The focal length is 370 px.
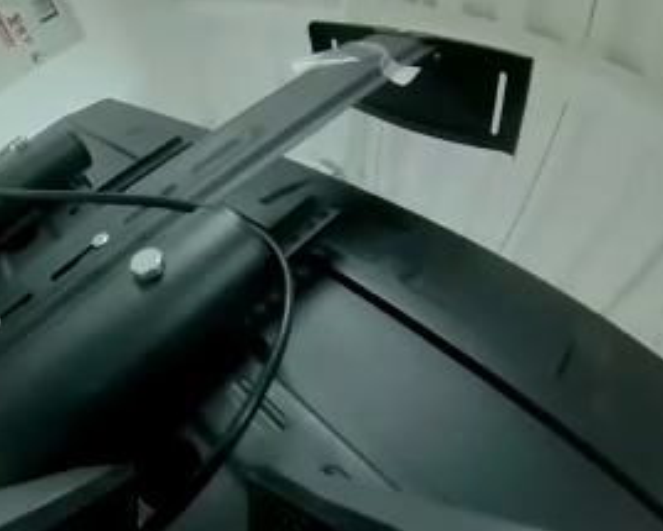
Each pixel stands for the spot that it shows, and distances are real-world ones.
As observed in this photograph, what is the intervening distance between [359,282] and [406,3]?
1492 mm

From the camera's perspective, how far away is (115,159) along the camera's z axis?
0.440m

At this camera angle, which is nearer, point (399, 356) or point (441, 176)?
point (399, 356)

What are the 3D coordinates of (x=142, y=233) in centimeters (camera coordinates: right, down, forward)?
(-11.1, -2.1, 20.2)

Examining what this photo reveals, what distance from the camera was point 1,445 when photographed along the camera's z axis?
8.7cm

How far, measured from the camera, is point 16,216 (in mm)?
217

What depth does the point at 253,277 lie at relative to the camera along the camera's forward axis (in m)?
0.144

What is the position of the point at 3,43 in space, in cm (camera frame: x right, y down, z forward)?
(-135.9, -107.2, 110.7)

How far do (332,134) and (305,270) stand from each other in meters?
1.954

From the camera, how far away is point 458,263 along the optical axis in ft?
1.043

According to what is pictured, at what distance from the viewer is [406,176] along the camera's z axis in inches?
78.24

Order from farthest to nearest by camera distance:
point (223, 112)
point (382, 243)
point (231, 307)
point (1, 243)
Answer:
point (223, 112), point (382, 243), point (1, 243), point (231, 307)

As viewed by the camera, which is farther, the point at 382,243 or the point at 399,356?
the point at 382,243

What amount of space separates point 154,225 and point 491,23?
1465 millimetres

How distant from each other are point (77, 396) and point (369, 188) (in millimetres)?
2197

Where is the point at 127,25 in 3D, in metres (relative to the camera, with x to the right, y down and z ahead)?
(-0.975, -1.319, 1.597)

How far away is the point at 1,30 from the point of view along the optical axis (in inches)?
42.26

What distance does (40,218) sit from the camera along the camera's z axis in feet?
0.768

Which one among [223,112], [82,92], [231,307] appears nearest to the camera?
[231,307]

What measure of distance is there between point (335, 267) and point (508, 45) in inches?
48.65

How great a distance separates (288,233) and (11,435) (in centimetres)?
22.2

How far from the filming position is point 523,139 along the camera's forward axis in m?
1.464

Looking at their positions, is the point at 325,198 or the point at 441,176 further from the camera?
the point at 441,176
